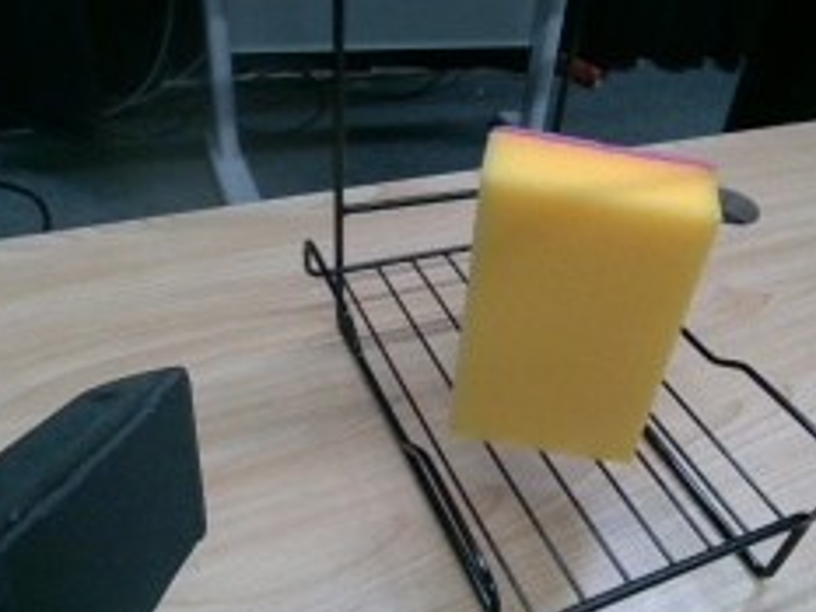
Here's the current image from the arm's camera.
Prompt: Measure the width of the yellow sponge at column 600, row 215 from the image. Tell me briefly.
Response: Approximately 2.6 inches.

Prompt: Find the distance between the yellow sponge at column 600, row 215 and the camera. Tell me briefly.
Response: 8.5 inches.

